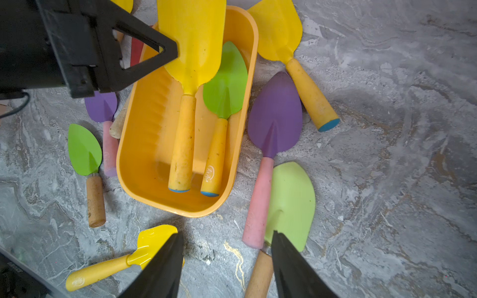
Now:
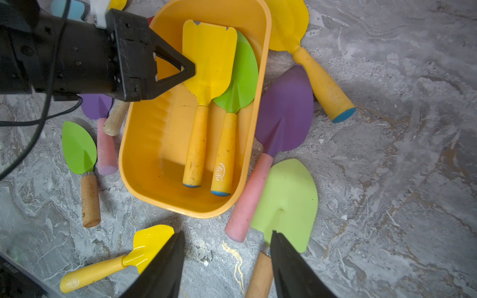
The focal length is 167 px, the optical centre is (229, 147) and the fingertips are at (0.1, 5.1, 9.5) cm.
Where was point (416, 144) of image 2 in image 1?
[408, 149]
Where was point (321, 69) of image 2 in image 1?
[310, 81]
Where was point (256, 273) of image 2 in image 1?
[256, 270]
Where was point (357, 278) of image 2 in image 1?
[352, 276]
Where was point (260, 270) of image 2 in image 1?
[260, 268]
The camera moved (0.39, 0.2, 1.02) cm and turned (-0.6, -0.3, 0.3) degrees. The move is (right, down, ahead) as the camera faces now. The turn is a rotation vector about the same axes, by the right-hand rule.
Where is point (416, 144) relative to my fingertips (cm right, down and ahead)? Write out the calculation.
Match in image 1: (408, 149)
Lens distortion: small
With the camera's turn undone = (408, 149) rotated by (0.6, 0.3, -0.3) degrees = (410, 146)
Parallax in x = 410 − 416 = -6 px, too small to triangulate
Estimated depth ≈ 18.5 cm
Right of the camera ≈ 20.9 cm
Down from the camera ≈ -0.3 cm
From the fingertips = (right, down, depth) − fingertips = (20.9, -0.3, 18.5) − (0.1, 5.1, 9.5) = (20.8, -5.4, 9.0) cm
Is that point where the fingertips would close? no
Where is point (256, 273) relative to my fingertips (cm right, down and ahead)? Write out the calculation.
Match in image 1: (256, 270)
Lens distortion: small
With the camera's turn undone = (256, 270) rotated by (0.6, 0.3, -0.3) degrees = (257, 267)
Parallax in y = 267 − 273 = -6 px, too small to triangulate
Estimated depth ≈ 19.5 cm
Right of the camera ≈ 3.3 cm
Down from the camera ≈ 13.8 cm
From the fingertips = (right, down, depth) − fingertips = (3.3, 13.8, 19.5) − (0.1, 5.1, 9.5) = (3.2, 8.7, 10.0) cm
Is that point where the fingertips would close? no
